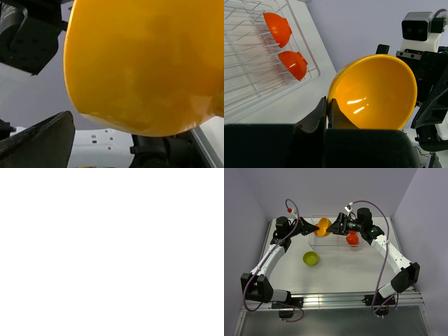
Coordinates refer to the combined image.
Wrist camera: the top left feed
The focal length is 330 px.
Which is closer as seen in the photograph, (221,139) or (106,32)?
(106,32)

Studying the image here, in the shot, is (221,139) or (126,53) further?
(221,139)

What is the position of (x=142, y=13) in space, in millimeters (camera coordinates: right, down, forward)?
(10, -23, 106)

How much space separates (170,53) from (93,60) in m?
0.026

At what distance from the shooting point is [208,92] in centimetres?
11.9

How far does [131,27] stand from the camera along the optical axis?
10.7 cm

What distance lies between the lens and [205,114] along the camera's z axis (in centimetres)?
13.0

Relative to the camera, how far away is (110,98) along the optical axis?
12.1 centimetres

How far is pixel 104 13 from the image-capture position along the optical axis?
10.8 centimetres

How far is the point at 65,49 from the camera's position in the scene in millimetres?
115

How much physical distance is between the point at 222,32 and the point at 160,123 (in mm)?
44

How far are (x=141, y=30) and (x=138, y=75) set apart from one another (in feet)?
0.053

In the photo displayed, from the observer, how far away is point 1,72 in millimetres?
374

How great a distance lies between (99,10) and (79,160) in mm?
470

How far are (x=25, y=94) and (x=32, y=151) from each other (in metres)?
0.772

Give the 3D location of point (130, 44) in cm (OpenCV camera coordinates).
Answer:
(0.7, -1.3, 10.9)

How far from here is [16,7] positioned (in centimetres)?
32.8

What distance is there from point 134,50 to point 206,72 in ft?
0.090

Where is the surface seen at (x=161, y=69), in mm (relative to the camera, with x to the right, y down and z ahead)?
(17, -5, 112)

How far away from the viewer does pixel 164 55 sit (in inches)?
4.31
